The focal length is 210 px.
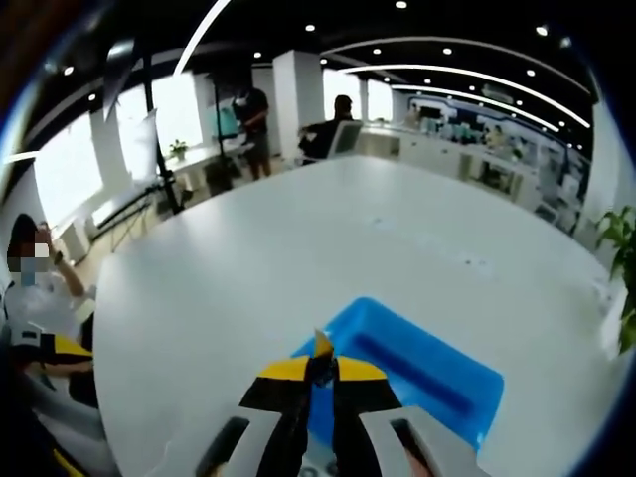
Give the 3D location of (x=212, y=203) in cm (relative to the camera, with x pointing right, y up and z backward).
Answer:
(-33.2, 15.2, -57.6)

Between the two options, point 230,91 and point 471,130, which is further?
point 471,130

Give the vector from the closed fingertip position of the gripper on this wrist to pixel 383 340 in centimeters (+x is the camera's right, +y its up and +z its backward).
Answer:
(6.0, -2.8, -7.1)

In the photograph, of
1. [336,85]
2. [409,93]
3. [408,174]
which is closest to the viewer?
[408,174]

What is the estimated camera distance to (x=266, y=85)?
3.219 meters

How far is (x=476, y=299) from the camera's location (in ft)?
0.789

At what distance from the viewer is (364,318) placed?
0.657 feet

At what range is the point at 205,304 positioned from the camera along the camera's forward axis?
0.861 feet

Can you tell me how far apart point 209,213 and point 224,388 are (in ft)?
1.548

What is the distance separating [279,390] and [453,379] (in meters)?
0.175

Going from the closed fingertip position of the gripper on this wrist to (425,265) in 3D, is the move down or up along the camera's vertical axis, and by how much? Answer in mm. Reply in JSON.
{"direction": "up", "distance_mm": 41}

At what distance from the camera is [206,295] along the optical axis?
27.6 cm

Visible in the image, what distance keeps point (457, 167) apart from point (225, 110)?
7.424 feet

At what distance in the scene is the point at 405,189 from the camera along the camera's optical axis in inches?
22.77

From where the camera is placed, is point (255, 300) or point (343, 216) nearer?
point (255, 300)

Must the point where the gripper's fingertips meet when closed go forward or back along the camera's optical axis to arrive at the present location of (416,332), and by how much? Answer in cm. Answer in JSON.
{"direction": "forward", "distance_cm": 3.8}

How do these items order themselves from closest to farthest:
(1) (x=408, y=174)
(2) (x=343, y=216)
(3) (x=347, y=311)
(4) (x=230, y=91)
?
(3) (x=347, y=311)
(2) (x=343, y=216)
(1) (x=408, y=174)
(4) (x=230, y=91)

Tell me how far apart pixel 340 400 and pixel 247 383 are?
0.164m

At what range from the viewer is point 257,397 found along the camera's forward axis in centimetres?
6.0

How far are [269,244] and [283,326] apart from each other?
176 millimetres

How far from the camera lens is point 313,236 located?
1.276ft

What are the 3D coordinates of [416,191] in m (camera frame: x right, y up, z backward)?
(0.290, 0.185, -0.568)

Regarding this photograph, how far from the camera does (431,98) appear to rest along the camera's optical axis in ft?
12.511

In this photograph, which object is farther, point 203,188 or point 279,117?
point 279,117

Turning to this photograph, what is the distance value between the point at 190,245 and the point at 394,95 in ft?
20.624

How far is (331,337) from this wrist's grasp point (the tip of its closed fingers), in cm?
5.5

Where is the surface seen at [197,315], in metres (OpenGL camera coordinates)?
(-0.169, -0.087, -0.247)
